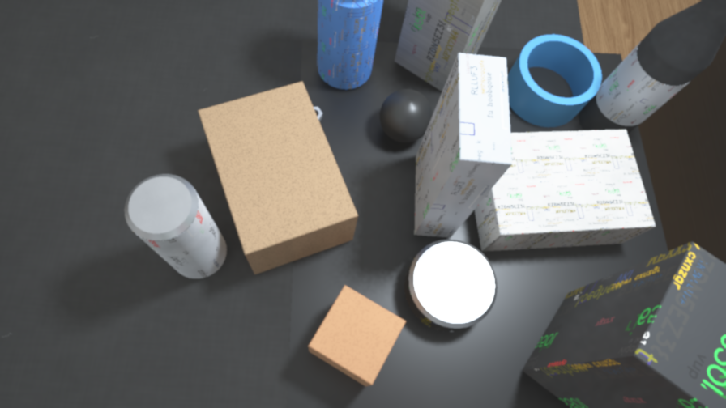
Prompt: the depth at the box at column 565, row 193? A rough figure will do.
Response: 48 centimetres

Prompt: which is deeper the point at column 227, row 291 or the point at column 321, row 346
Response: the point at column 227, row 291

Prompt: Where along the depth axis is the can at column 450, row 286, counting from the camera? A rough figure will do.
Response: 46 centimetres

Prompt: Where along the depth axis is the point at column 649, row 48, counting from the camera? A rough figure will do.
Response: 46 centimetres

Prompt: need distance the can at column 450, row 286 to the point at column 95, row 368
A rough figure will do.
Response: 33 centimetres

